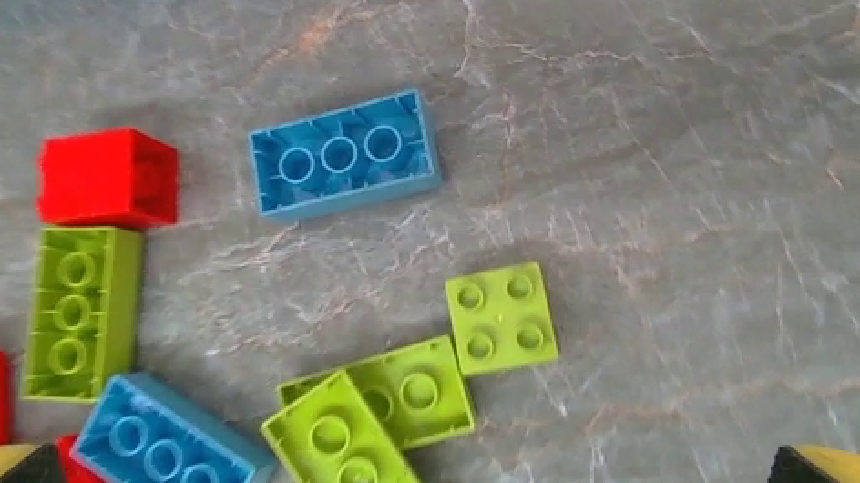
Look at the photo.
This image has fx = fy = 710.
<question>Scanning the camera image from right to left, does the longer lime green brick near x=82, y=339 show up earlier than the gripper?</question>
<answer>No.</answer>
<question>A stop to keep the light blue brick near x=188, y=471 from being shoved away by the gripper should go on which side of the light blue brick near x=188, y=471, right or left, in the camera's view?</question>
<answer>Left.</answer>
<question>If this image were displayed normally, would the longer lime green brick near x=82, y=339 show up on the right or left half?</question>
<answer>Left.</answer>
